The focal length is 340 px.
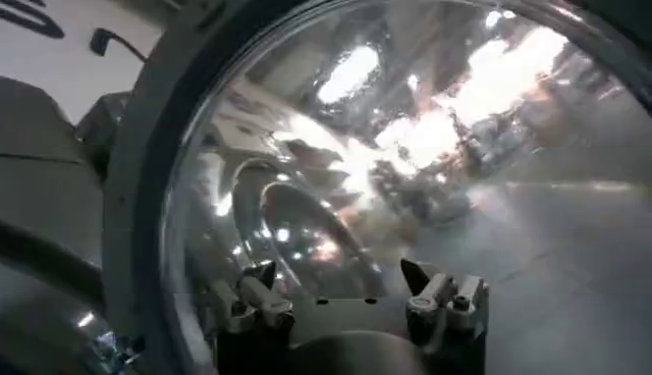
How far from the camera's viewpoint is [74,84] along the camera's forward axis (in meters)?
1.442

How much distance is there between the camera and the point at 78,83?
1.467 meters

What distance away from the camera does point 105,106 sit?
1.724 ft

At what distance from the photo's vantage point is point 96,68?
160.2cm

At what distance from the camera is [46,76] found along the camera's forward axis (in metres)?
1.347
